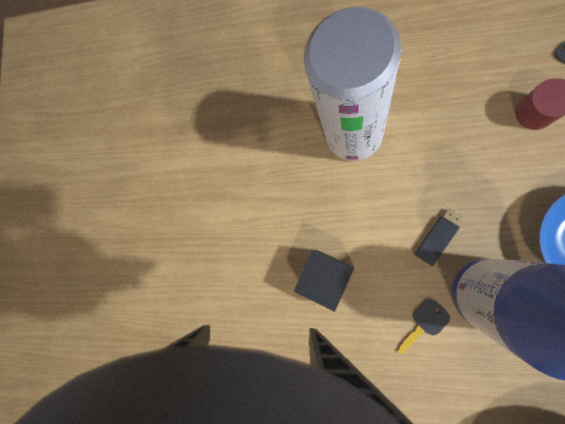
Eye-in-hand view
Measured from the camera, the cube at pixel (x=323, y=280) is 25 centimeters away.
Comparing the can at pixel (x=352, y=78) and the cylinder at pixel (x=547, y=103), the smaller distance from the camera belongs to the can.
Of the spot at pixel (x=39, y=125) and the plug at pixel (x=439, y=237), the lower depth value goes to the plug at pixel (x=439, y=237).
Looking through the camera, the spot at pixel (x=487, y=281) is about 20 centimeters away.
